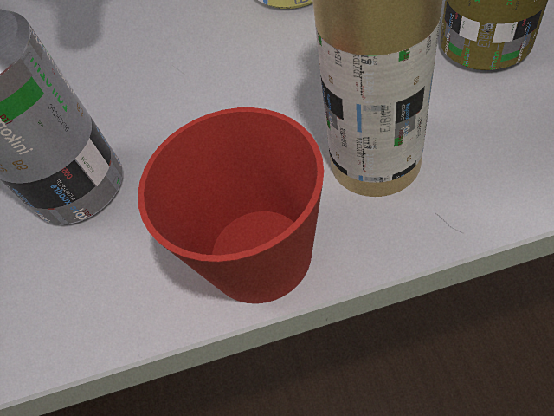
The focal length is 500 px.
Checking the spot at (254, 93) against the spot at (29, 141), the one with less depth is the spot at (29, 141).
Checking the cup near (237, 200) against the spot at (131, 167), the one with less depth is the cup near (237, 200).
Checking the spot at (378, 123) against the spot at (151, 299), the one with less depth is the spot at (378, 123).
